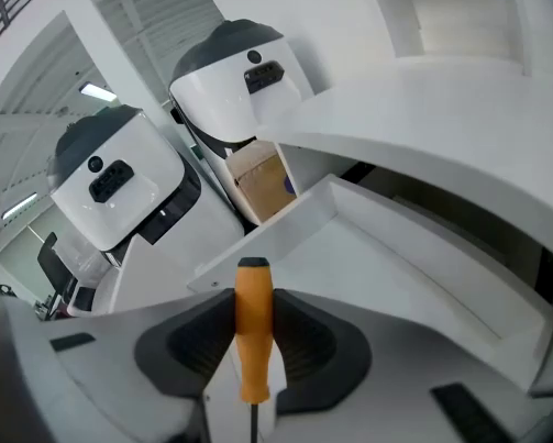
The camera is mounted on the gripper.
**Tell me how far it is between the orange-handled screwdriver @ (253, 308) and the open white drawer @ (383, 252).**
21.6 cm

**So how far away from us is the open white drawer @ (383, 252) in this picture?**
23.2 cm

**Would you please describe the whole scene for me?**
A tool with an orange handle is held upright between dark gripper fingers, in front of an open white drawer that looks empty. Behind it are two white machines with dark tops and black front panels, and a brown box sits near one of them. The space is bright, with a high ceiling and strip lights.

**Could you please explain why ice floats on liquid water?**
Ice floats because it is less dense than liquid water.

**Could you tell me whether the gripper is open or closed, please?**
Closed around a handle

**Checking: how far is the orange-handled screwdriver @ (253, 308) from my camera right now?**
10.3 cm

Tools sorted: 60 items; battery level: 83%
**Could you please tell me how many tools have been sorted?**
60 items

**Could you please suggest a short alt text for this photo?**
Robot gripper with screwdriver near open drawer

